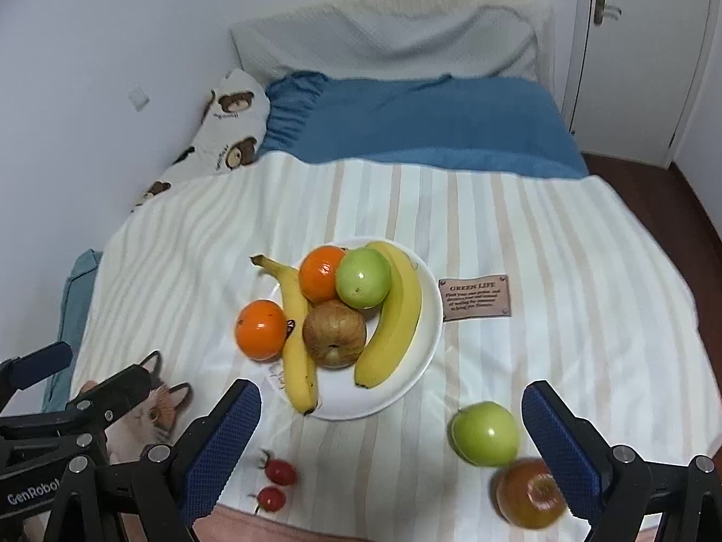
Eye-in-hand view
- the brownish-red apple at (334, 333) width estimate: 5.8 centimeters
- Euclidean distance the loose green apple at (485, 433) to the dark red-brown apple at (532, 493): 6.3 centimeters
